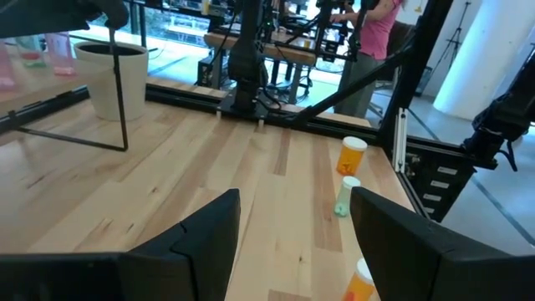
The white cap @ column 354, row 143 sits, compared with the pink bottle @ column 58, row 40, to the right in the photo.
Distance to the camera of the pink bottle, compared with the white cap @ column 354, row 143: closer.
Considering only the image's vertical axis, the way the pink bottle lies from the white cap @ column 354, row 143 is up.
